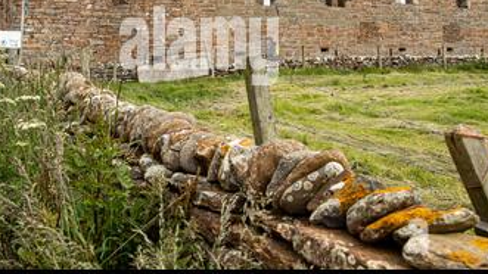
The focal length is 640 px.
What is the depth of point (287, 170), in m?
3.44
